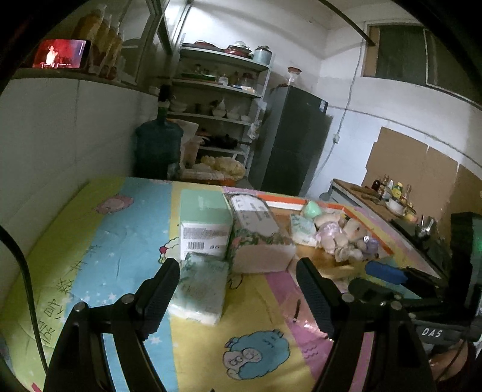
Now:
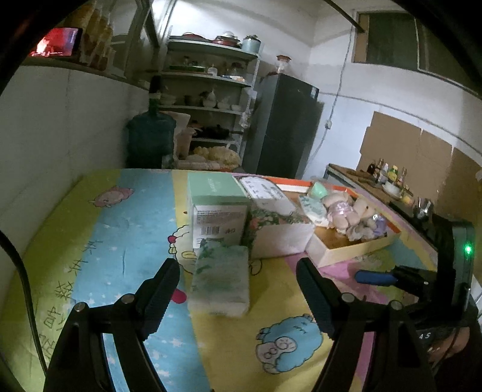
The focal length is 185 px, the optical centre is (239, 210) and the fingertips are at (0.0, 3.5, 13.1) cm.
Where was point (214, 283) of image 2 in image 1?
[191, 293]
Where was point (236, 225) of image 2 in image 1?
[219, 242]
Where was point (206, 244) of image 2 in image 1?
[190, 258]
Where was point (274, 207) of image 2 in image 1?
[257, 227]
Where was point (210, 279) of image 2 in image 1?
[188, 290]
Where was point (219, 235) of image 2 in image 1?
[203, 250]
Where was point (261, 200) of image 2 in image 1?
[245, 220]
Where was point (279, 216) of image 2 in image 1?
[259, 237]
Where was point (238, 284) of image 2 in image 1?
[213, 296]
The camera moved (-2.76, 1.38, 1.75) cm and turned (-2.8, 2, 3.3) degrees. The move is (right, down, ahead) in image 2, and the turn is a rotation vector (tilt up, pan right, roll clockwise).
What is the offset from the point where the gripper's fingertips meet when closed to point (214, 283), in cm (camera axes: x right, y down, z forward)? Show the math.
Same point in image 1: (191, 293)
Lens distortion: too large to triangulate
Estimated depth ≈ 15.1 cm
Right of the camera ≈ -2.2 cm
Down from the camera ≈ 6.3 cm
Offset = (right, down, depth) - fingertips = (-2.2, 6.3, 15.1) - (0.0, 3.5, 13.1) = (-2.2, 2.8, 2.0) cm
Between the fingers? no
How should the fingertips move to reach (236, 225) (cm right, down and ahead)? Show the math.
Same point in image 1: (219, 242)
Lens distortion: small
With the camera's turn undone = (219, 242) rotated by (2.8, -2, -3.3) degrees = (214, 234)
Parallax in x = 214 - 236 = -22 px
Pixels from centre = 214 - 239 = -25 px
Depth = (focal length · move right - pixels from centre · move ahead) / parallax = (185 · (-2.76) - (-25) · 1.75) / (-22) = (-510.6 - (-43.75)) / (-22) = -466.85 / (-22) = 21.2 cm
Right of the camera = (x - centre x) · depth / focal length = (236 - 239) · 21.2 / 185 = -0.3 cm
Down from the camera = (y - centre y) · depth / focal length = (225 - 210) · 21.2 / 185 = 1.7 cm
Offset = (right, down, depth) - fingertips = (-0.3, 1.7, 21.2) - (0.0, 3.5, 13.1) = (-0.3, -1.8, 8.1) cm
Between the fingers? no
